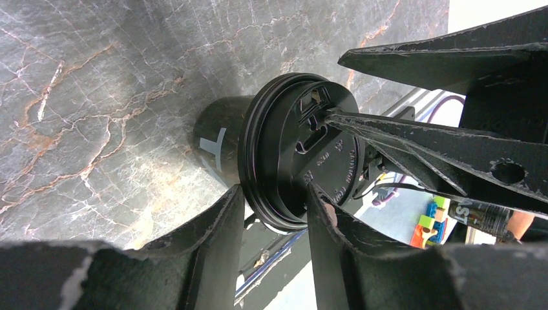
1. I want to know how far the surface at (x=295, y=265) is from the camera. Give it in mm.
342
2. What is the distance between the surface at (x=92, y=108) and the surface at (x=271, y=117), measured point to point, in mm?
111
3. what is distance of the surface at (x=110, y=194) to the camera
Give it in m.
0.182
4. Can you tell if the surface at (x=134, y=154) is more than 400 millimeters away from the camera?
no
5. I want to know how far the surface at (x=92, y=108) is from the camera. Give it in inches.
6.5
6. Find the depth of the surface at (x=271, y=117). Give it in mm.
137
